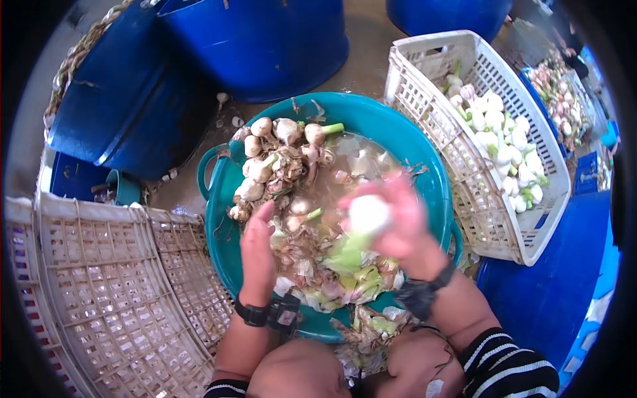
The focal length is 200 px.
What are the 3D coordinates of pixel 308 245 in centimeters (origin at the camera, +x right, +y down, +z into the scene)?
(-1.6, 10.2, 47.4)

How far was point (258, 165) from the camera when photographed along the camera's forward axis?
1.350 feet

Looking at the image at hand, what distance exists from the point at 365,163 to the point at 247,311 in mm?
417

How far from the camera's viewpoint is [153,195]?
2.252 ft

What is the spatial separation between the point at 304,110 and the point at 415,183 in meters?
0.327

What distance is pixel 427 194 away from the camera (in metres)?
0.417

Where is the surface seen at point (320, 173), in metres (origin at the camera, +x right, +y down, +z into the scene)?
(0.013, -0.068, 0.496)

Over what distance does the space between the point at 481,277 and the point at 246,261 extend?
0.682 metres

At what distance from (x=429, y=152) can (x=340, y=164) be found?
21.7 cm

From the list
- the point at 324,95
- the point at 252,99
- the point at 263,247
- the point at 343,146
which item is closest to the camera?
the point at 263,247

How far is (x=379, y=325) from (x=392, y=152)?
40.1cm

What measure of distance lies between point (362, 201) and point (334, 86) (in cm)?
56.0

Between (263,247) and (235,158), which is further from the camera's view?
(235,158)

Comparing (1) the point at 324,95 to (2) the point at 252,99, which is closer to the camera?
(1) the point at 324,95

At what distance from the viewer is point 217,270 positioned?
0.412m

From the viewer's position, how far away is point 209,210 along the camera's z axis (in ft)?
1.447

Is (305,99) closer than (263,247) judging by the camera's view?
No

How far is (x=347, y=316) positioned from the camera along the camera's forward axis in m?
0.411

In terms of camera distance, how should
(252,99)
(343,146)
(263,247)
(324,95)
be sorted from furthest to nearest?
1. (252,99)
2. (343,146)
3. (324,95)
4. (263,247)

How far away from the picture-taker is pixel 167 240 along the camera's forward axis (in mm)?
441

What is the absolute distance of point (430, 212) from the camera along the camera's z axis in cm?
40.7

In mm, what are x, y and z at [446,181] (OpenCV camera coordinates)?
(284, -42, 373)

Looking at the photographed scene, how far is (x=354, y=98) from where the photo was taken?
42.8 centimetres
